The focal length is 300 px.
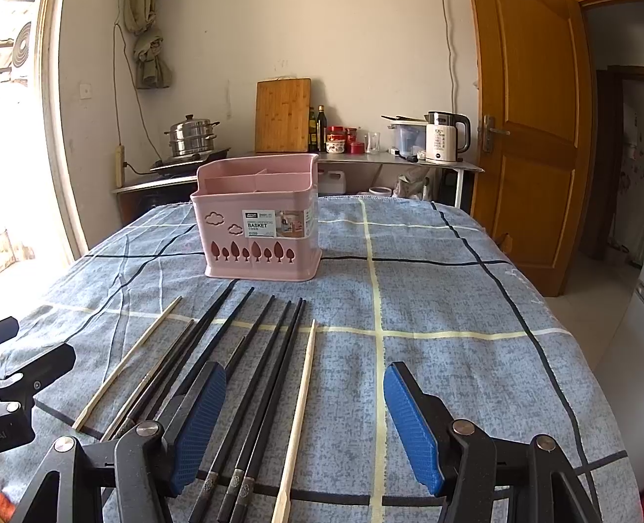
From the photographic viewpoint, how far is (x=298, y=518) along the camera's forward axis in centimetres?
12.2

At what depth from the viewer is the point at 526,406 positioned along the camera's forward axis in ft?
0.582

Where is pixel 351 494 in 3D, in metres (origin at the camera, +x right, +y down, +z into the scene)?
(0.020, 0.132, 0.136)

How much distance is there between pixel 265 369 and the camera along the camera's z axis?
0.767 feet

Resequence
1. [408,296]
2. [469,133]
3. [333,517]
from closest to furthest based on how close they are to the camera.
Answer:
[333,517], [408,296], [469,133]

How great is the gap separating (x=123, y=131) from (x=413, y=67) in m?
1.646

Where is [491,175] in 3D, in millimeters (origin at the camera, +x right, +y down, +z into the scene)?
(840, -443, 1300)

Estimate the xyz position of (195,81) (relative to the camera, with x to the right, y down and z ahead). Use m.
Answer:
(-0.742, -1.131, 1.509)

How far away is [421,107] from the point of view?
150.5 centimetres

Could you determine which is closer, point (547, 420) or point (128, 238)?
point (547, 420)

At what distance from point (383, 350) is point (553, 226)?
172.4 cm

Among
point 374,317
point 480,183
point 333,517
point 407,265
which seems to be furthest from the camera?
point 480,183

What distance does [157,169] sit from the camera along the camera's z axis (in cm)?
130.9

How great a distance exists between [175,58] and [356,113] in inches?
46.91

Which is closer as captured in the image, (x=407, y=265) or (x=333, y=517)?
(x=333, y=517)

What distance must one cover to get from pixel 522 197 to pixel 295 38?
1.504 metres

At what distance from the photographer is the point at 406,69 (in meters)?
1.419

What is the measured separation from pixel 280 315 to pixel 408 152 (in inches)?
54.50

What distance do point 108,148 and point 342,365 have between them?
1.663m

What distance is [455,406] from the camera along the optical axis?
190mm

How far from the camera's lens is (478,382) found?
0.682 ft

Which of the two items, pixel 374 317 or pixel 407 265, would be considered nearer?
pixel 374 317

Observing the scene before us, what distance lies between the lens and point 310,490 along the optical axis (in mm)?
138
